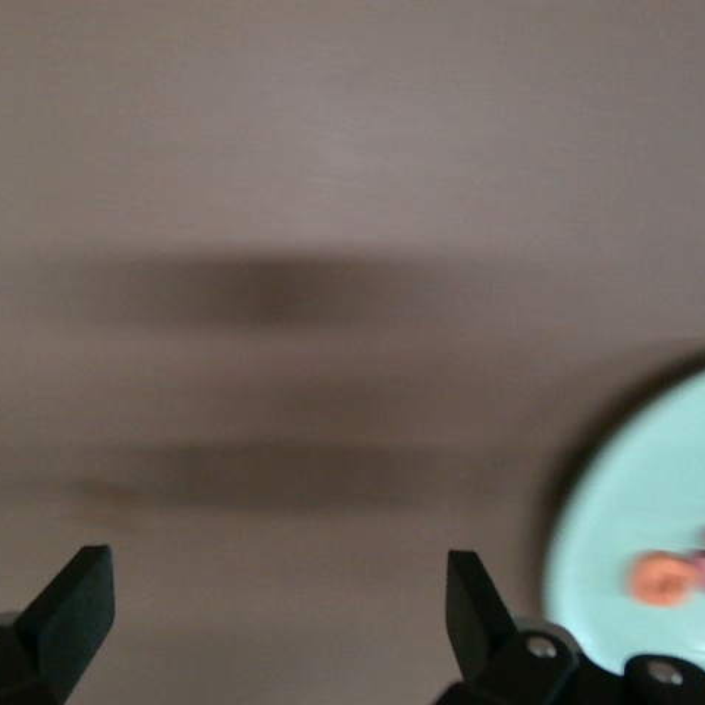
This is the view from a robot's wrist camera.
Q1. How far must I push the gripper forward so the fingertips line up with the blue plate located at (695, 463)? Answer in m. Digits only.
A1. 0.078

Q2. The blue plate, left or right of the fingertips, and how much? Answer in m.
A2. 0.172 right

